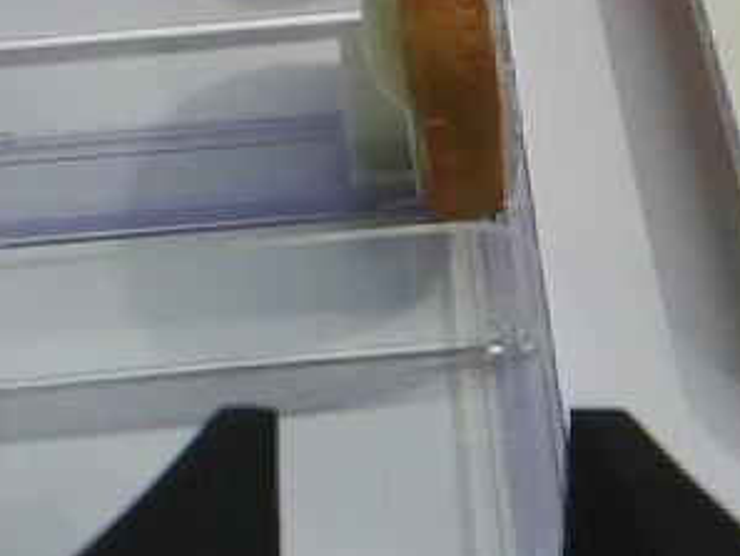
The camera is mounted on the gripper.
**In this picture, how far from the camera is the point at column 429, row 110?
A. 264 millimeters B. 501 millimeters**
A. 264 millimeters

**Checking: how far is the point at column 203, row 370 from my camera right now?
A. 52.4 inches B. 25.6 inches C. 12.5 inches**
C. 12.5 inches

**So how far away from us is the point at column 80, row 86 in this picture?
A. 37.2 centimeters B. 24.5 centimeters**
A. 37.2 centimeters

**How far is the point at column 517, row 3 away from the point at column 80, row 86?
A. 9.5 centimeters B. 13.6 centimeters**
B. 13.6 centimeters

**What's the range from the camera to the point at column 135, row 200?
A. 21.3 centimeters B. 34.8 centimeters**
B. 34.8 centimeters

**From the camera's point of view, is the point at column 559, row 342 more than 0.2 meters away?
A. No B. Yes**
B. Yes

